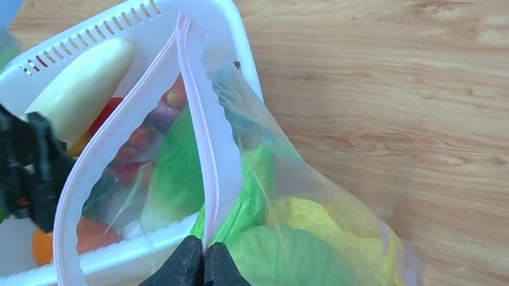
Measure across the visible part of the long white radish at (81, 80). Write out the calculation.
True size ≈ 5.9 cm
Endpoints: (65, 67), (107, 101)
Apparent size = √((107 - 65)² + (101 - 67)²) = 54 px
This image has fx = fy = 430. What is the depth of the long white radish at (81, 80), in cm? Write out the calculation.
Depth = focal length × true size / apparent size = 430 × 5.9 / 54 = 47.0 cm
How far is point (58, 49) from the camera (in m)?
0.488
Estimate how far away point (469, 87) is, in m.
0.439
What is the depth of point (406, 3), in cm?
50.5
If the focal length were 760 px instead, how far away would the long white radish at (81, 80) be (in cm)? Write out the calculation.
Depth = focal length × true size / apparent size = 760 × 5.9 / 54 = 83.0 cm
